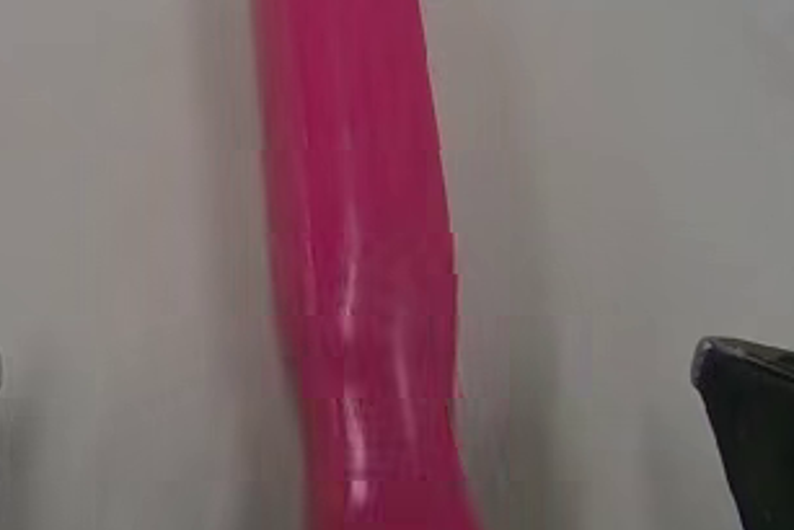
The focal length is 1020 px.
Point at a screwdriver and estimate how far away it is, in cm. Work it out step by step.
Pixel: (363, 301)
Edge pixels: (297, 392), (454, 375)
Size in the image = √((454 − 297)² + (392 − 375)²) = 158 px
Actual size ≈ 1.7 cm
Depth = focal length × actual size / size in the image = 1020 × 1.7 / 158 = 11.0 cm
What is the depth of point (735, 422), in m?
0.094
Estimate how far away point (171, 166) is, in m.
0.134
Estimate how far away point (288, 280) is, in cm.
11.7
